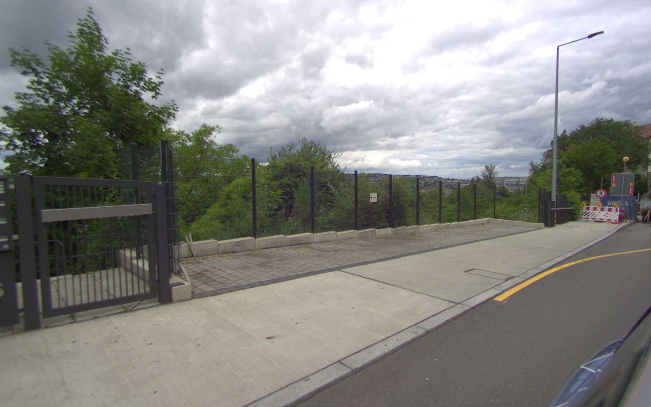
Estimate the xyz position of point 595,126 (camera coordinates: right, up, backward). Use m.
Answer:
(38.77, 9.90, -47.48)

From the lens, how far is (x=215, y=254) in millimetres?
7711

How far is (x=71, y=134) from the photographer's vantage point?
8.10m

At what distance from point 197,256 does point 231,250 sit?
3.00ft

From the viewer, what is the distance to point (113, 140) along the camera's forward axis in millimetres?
9162

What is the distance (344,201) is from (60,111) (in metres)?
8.43

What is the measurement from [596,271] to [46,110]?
42.5 feet

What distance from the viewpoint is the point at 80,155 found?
7.45 metres

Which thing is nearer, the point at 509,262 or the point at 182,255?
the point at 182,255

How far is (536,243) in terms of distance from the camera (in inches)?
443

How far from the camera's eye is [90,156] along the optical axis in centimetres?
821

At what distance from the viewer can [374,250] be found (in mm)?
8727

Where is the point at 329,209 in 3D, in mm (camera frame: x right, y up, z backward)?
(348, -383, -13936)

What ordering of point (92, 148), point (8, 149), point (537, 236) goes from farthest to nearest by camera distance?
point (537, 236)
point (8, 149)
point (92, 148)

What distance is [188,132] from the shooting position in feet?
68.4

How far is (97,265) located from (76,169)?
246cm

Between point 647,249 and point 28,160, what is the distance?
17788 mm

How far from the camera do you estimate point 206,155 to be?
21273 millimetres

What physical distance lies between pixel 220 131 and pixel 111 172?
13.7m

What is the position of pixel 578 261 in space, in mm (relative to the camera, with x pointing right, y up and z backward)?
(6429, -1480, -8418)

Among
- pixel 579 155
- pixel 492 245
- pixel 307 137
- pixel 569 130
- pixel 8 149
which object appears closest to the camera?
pixel 8 149

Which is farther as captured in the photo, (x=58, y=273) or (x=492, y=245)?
(x=492, y=245)

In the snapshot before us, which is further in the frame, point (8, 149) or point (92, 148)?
point (8, 149)
